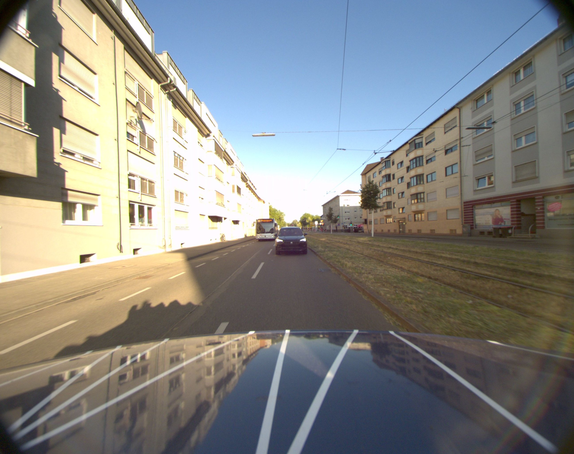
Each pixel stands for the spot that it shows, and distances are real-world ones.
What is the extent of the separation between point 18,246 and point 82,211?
2.78m

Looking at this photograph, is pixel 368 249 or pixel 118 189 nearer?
pixel 118 189

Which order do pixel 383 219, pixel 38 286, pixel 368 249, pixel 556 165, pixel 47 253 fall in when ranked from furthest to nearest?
1. pixel 383 219
2. pixel 556 165
3. pixel 368 249
4. pixel 47 253
5. pixel 38 286

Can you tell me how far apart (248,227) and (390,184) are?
101 feet

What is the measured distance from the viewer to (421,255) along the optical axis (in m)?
10.5

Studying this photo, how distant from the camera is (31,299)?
16.4 feet

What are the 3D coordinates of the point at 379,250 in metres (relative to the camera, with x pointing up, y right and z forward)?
(-1.31, 5.59, 12.28)

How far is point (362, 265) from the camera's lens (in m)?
8.00

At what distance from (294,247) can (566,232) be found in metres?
20.4

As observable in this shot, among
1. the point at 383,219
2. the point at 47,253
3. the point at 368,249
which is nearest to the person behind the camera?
the point at 47,253

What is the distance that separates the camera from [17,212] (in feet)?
20.5

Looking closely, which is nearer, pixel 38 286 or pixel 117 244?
pixel 38 286

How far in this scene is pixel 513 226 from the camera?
18.3 m

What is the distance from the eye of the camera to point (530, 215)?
18.0 metres

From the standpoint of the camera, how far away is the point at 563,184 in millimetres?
14878

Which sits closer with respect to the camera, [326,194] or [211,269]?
[211,269]

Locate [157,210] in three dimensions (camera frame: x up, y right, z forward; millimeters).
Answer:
(1198, -8464, 13048)

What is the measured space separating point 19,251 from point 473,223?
3316 cm

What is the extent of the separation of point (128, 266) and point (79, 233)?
217 centimetres

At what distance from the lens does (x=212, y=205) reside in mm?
21335

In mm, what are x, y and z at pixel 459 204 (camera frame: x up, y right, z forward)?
(2927, 20545, 24143)

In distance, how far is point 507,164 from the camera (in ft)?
61.4

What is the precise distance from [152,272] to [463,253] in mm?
14486
